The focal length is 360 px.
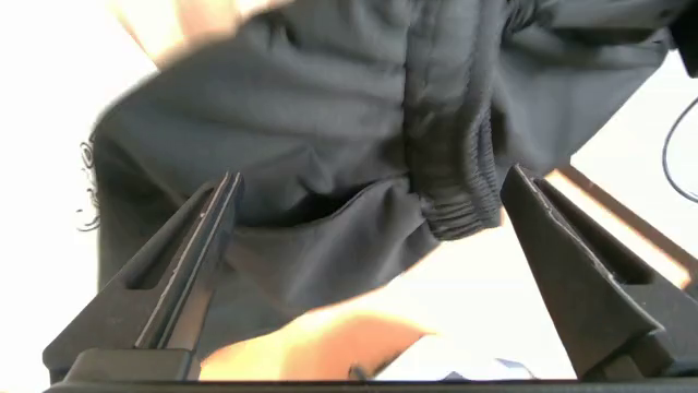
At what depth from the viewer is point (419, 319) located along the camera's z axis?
1.234 meters

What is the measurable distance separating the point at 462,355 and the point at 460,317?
1.067ft

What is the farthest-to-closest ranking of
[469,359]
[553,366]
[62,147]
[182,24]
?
[553,366] > [469,359] > [182,24] > [62,147]

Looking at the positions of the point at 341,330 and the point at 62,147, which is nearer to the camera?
the point at 62,147

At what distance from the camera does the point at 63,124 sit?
42.7 centimetres

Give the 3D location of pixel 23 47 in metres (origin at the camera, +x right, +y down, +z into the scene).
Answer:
(-0.344, -0.159, 0.372)

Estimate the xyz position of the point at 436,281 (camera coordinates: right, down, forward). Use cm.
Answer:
(33.2, 30.9, 130.3)

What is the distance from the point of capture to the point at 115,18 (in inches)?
21.30

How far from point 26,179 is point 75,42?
8.78 inches

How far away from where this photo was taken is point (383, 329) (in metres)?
1.216

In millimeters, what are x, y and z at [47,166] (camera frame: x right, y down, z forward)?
(-330, -34, 385)

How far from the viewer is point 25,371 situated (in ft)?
1.088

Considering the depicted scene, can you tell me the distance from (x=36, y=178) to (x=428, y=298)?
3.808 feet

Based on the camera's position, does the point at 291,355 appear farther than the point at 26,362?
Yes

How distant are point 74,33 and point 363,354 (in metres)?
1.110

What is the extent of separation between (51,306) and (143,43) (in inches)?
18.42

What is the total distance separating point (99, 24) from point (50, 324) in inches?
16.73

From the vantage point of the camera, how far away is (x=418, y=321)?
123.1 cm

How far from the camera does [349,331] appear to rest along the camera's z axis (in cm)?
121.3

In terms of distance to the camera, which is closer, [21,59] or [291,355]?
[21,59]

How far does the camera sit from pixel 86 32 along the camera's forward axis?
0.496m

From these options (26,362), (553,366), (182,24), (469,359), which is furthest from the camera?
(553,366)

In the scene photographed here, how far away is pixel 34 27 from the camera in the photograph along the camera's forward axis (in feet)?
1.299
